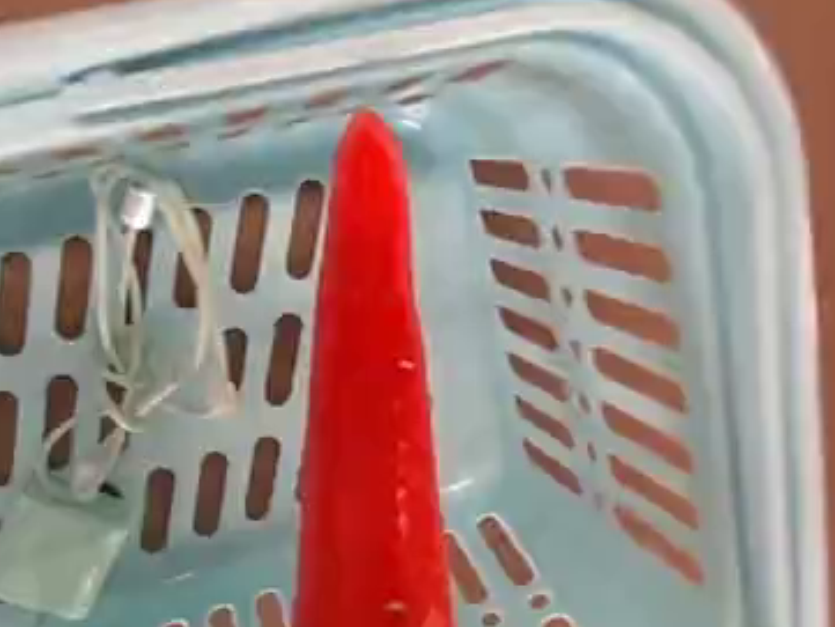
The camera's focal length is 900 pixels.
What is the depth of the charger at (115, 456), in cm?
33.7
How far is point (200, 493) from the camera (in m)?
0.365
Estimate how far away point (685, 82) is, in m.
0.184
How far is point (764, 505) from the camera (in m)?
0.231
